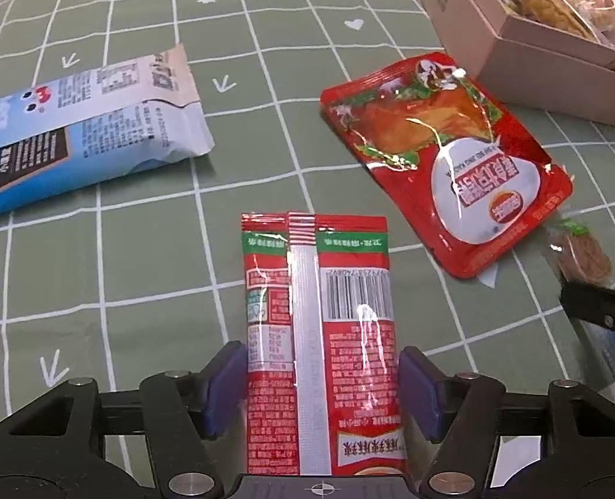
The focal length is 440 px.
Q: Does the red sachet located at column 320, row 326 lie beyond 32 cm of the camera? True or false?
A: False.
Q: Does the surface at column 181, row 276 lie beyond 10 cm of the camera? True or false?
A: True.
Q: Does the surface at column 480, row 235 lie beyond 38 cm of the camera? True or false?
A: False.
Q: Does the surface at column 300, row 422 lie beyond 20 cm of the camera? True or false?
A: False.
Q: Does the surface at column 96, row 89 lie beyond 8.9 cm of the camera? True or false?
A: True.
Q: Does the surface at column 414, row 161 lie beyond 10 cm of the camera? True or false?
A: True.
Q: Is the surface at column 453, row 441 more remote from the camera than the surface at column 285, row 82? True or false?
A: False.
